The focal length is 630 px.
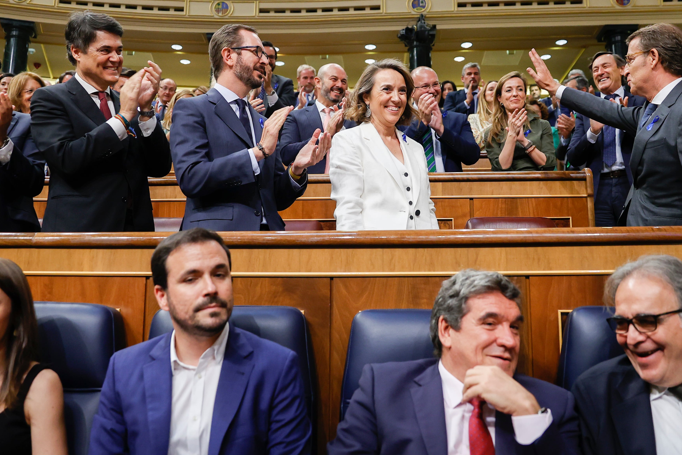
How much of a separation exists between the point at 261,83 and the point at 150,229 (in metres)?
0.61

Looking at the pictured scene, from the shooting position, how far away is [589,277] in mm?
1623

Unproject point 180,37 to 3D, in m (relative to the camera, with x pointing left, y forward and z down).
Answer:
(1.98, 7.64, -2.34)

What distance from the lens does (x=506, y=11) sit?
734 centimetres

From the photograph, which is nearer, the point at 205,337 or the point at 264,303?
the point at 205,337

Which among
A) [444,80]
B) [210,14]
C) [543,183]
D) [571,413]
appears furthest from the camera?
[444,80]

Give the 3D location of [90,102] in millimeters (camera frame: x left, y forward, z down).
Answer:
(821, 2048, -410)

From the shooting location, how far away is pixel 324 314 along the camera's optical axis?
5.45 ft

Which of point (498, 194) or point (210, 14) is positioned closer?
point (498, 194)

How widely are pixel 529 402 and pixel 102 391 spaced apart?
34.7 inches

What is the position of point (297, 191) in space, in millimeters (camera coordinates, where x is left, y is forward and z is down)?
(145, 2090, -119)

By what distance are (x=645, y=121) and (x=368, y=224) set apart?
957 millimetres

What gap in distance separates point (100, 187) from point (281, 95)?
3.26m

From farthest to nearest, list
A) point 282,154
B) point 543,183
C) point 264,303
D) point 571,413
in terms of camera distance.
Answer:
1. point 543,183
2. point 282,154
3. point 264,303
4. point 571,413

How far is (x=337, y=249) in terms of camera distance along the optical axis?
1.69 m

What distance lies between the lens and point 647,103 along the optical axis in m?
2.09

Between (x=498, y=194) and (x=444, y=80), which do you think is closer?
(x=498, y=194)

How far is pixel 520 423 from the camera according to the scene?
45.1 inches

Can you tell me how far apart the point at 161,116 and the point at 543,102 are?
2.81 meters

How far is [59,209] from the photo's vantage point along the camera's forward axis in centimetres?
195

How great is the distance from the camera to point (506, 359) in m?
1.28

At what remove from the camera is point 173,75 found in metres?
9.39

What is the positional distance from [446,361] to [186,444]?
22.4 inches
